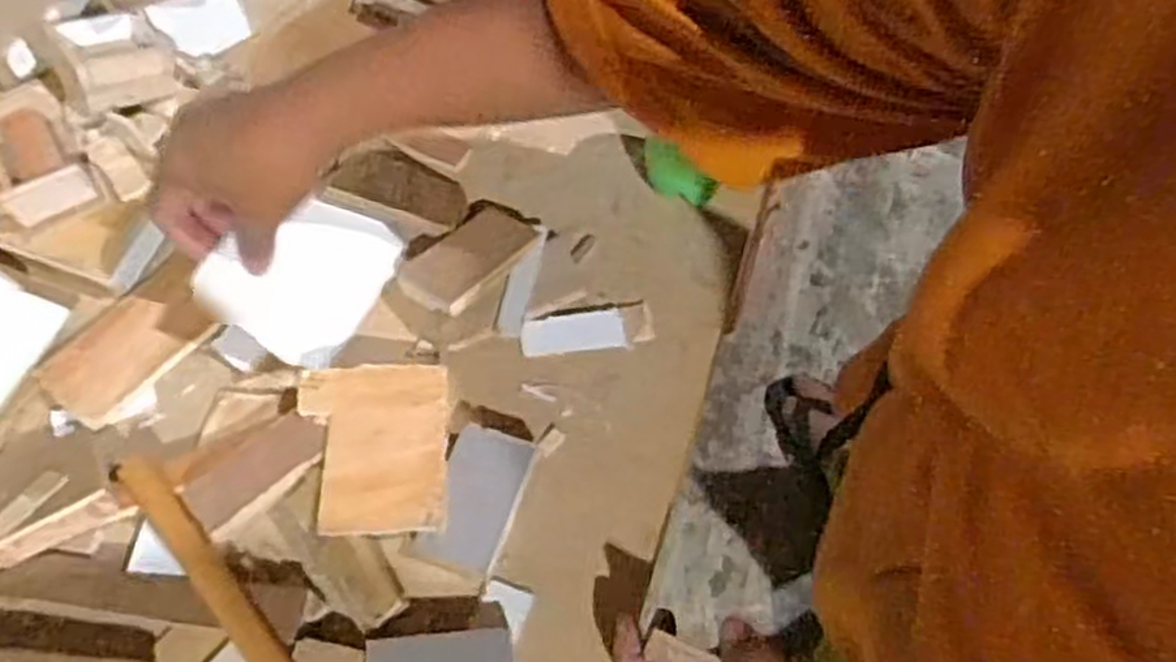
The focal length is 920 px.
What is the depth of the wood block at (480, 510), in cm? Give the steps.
Opposite edges: (503, 433), (447, 567)
Physical size ≈ 8.1 cm
Size in the image = √((503 − 447)² + (567 − 433)²) = 145 px
Depth = focal length × physical size ÷ size in the image = 920 × 8.1 ÷ 145 = 51.4 cm
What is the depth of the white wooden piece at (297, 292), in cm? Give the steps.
Opposite edges: (378, 220), (281, 361)
Physical size ≈ 10.1 cm
Size in the image = √((378 − 281)² + (361 − 220)²) = 171 px
Depth = focal length × physical size ÷ size in the image = 920 × 10.1 ÷ 171 = 54.3 cm
